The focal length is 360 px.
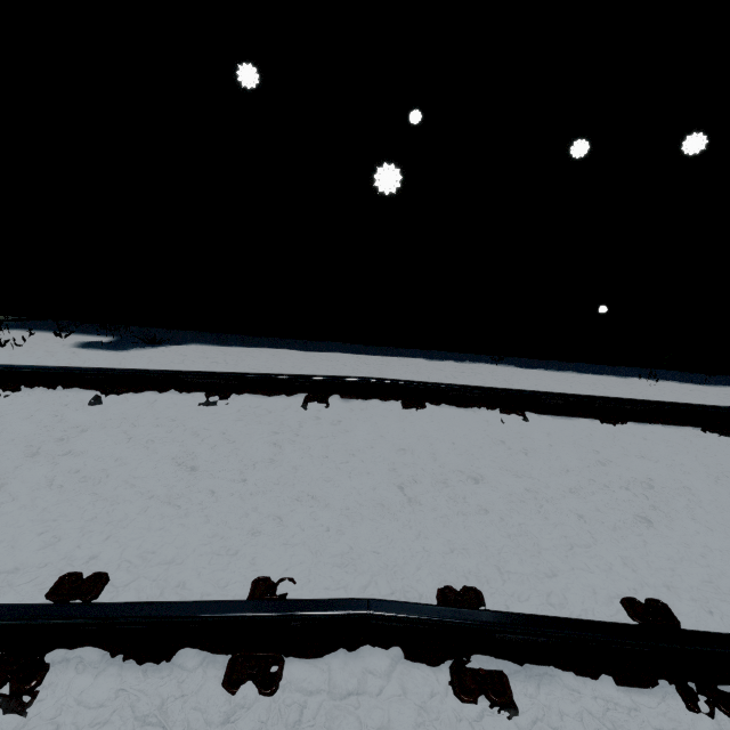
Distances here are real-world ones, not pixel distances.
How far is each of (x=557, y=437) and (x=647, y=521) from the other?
0.89 meters

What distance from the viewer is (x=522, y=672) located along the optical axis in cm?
137

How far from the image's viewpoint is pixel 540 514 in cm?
214

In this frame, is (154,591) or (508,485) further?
(508,485)

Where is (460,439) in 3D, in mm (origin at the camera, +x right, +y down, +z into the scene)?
(739, 580, 2834)

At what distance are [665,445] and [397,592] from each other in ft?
8.70

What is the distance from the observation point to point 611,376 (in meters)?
4.52

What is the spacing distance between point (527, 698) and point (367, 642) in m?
0.59

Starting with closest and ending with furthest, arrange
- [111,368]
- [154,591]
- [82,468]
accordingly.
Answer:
[154,591]
[82,468]
[111,368]

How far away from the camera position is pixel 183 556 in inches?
68.2

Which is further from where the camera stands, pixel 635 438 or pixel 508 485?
pixel 635 438

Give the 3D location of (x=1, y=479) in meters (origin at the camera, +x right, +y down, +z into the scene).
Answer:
(-2.12, 0.67, 2.13)

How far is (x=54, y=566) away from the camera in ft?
5.35

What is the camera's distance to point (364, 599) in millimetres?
1423

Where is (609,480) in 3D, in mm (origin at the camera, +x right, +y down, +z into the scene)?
(1686, 798, 2516)

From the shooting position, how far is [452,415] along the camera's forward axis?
314cm

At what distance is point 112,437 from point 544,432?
327 cm

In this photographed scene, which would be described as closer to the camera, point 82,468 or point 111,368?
point 82,468

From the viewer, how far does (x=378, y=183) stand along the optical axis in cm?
235

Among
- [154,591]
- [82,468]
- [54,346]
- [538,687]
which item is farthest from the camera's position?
[54,346]

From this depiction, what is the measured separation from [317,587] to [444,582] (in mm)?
577

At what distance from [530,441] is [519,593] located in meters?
1.40

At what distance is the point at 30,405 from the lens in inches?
112
